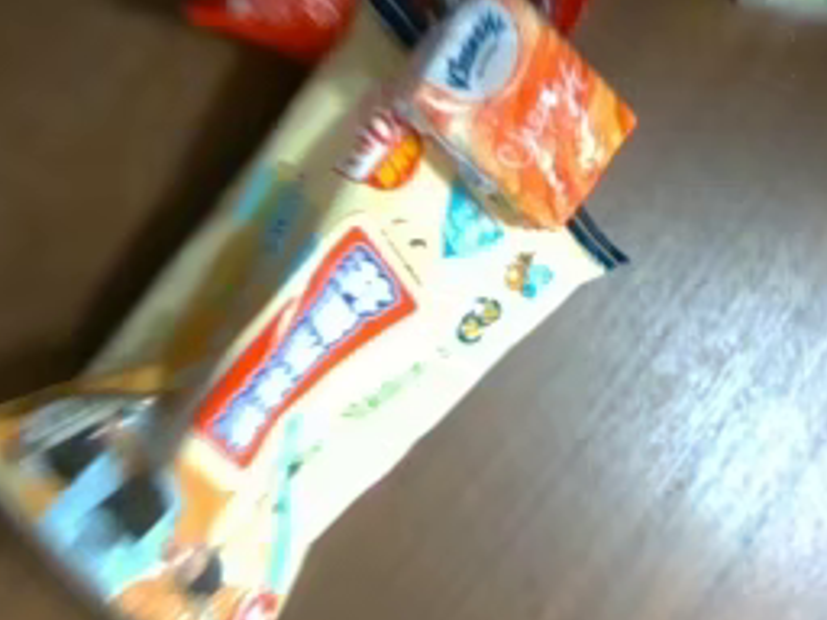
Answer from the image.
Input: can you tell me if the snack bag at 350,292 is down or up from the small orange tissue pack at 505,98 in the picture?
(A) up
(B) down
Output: (B)
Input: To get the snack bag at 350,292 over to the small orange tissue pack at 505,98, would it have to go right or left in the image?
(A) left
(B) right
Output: (B)
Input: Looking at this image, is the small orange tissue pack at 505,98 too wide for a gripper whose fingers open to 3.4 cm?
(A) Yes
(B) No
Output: (A)
